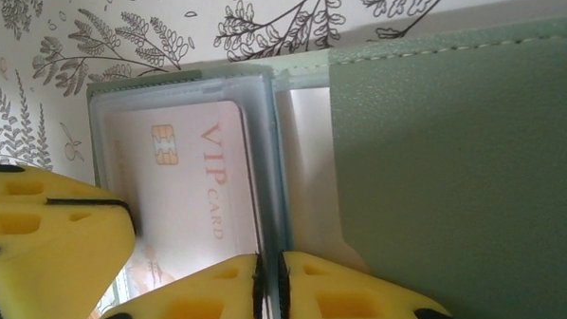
horizontal and vertical gripper correction for the soft green card holder at (449, 122) (millimetres; count left and up as positive): -32, 45
distance from camera to the soft green card holder at (449, 122) (millimetres): 66
